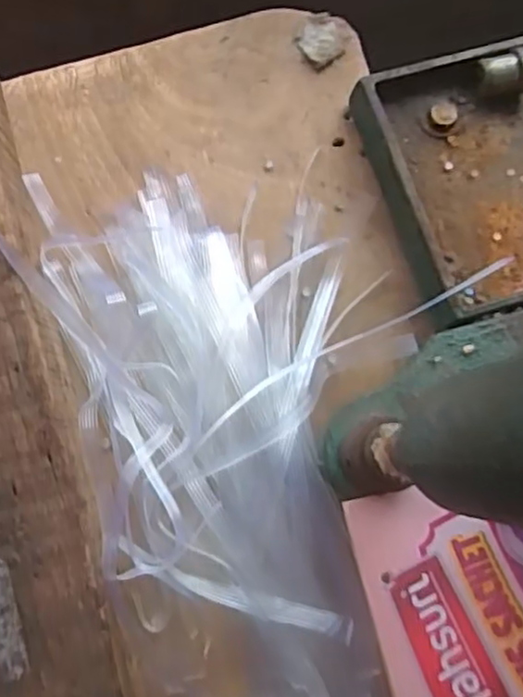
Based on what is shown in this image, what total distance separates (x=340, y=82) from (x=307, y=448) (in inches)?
7.52

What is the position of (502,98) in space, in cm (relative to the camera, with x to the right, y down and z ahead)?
(11.8, -12.8, 34.1)

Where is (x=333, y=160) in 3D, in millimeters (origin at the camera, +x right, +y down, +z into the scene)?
(35, -98, 339)

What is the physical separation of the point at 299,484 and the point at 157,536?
66mm

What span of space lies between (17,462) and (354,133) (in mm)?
231

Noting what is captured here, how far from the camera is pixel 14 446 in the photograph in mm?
258

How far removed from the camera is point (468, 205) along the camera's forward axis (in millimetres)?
331

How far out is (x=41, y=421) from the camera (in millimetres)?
260

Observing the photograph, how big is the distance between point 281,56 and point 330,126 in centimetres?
4.7

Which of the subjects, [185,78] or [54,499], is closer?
[54,499]

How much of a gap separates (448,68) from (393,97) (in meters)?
0.028

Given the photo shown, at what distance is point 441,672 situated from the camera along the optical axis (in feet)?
0.904

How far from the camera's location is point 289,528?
297 millimetres

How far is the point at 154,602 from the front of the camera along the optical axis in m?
0.309

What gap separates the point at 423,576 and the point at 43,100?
288 millimetres

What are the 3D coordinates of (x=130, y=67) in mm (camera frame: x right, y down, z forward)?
(-71, -151, 334)

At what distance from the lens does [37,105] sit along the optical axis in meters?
0.327

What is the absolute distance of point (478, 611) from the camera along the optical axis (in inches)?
11.02

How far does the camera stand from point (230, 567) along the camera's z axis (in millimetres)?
295
